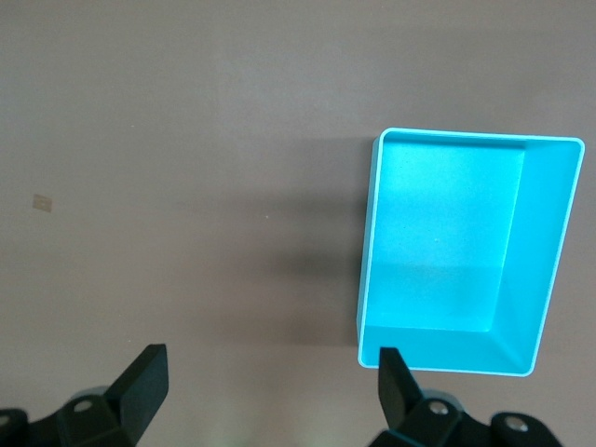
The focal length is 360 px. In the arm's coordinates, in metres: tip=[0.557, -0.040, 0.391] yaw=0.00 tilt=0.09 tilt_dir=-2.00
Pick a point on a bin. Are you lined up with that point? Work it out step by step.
Bin: pixel (369, 242)
Going straight down, the gripper lands at: (300, 212)
Gap right in the image ≈ 0.091 m
Gap up in the image ≈ -0.026 m
Image right, in the arm's axes = (cos(yaw), sin(yaw)) = (cos(0.00), sin(0.00)) = (1.000, 0.000)
Image up, in the arm's axes = (-sin(yaw), cos(yaw)) = (0.000, 1.000)
Move = gap right × image right + gap up × image up = 0.091 × (1.000, 0.000) + (-0.026) × (0.000, 1.000) = (0.091, -0.026) m
Target = tip + move = (0.557, -0.040) + (0.091, -0.026) = (0.648, -0.066) m
Distance to move = √(0.091² + (-0.026)²) = 0.095 m
Lined up (within 0.02 m)? 0.095 ≥ 0.02, so no
